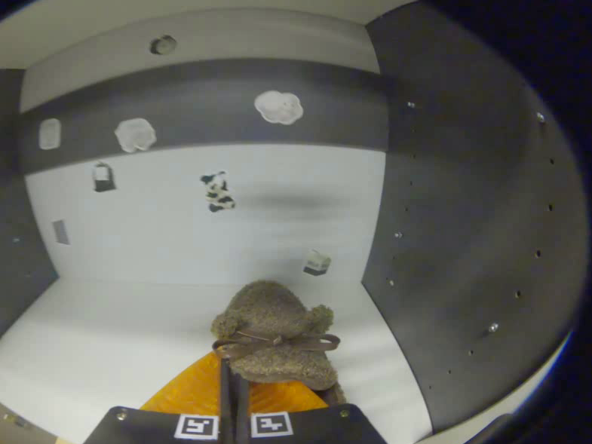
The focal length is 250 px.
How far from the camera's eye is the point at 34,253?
0.614 feet

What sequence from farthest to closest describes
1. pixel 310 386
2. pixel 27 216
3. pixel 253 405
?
pixel 27 216, pixel 310 386, pixel 253 405

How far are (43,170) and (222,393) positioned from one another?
1.160 feet

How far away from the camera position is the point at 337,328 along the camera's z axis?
0.250 meters

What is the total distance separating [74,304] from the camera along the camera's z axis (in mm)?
203

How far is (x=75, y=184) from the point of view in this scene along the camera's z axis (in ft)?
0.666

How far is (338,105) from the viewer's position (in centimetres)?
23.7

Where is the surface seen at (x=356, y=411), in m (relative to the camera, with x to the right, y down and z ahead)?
(0.029, 0.073, 0.060)

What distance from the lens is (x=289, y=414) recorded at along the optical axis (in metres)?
0.058

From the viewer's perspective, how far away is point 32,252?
7.26 inches

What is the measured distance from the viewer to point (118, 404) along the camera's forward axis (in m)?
0.102

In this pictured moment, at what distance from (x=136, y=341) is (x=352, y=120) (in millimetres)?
362

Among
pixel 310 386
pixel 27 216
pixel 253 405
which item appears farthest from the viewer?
pixel 27 216

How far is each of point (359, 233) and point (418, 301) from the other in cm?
12.9

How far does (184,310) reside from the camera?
0.248 metres

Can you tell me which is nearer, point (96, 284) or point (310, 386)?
point (310, 386)

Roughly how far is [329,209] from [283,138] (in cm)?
10.7

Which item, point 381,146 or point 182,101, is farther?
point 381,146

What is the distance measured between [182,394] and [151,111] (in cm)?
27.7

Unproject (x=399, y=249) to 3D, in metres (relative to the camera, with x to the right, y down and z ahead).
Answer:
(0.117, 0.031, 0.252)

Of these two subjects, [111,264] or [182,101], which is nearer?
[182,101]

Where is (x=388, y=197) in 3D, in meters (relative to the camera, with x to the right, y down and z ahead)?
(0.112, -0.034, 0.276)

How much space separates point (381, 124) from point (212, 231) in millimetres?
248
